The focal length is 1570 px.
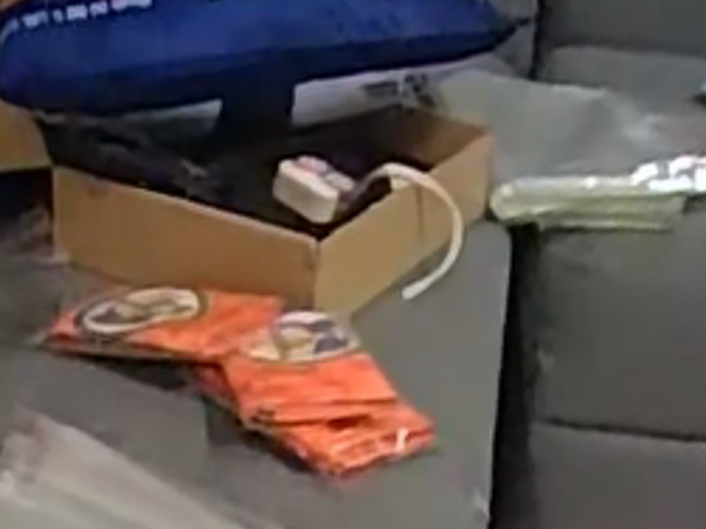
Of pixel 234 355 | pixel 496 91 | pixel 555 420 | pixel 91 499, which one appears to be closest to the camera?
pixel 91 499

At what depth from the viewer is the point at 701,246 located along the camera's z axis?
1215 millimetres

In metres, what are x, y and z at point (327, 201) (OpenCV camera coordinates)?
(-0.017, -0.042, 1.052)

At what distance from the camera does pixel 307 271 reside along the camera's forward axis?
977 mm

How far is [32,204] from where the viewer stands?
1.05 meters

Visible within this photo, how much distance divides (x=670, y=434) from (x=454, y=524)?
0.46 m

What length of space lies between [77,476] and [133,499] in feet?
0.11

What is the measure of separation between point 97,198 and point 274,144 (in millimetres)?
145

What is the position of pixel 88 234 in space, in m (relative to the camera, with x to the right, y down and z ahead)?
(-0.177, -0.020, 1.041)

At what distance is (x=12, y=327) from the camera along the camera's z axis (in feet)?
3.17

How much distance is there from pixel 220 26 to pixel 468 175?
22.6 cm

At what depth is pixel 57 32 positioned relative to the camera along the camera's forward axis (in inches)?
40.75

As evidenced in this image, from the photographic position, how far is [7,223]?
1.05m

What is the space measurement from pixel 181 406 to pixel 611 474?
1.536 feet

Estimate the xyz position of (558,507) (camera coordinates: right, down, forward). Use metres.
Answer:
(0.164, 0.196, 1.278)

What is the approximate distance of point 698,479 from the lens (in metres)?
1.25

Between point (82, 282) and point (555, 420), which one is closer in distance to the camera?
point (82, 282)

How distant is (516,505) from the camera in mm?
1283

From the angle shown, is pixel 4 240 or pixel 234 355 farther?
pixel 4 240

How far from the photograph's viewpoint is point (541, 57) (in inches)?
65.10

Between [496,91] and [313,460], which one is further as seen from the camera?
[496,91]

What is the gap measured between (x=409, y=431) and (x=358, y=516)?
0.214ft

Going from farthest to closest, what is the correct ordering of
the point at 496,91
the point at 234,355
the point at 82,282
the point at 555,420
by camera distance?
1. the point at 496,91
2. the point at 555,420
3. the point at 82,282
4. the point at 234,355
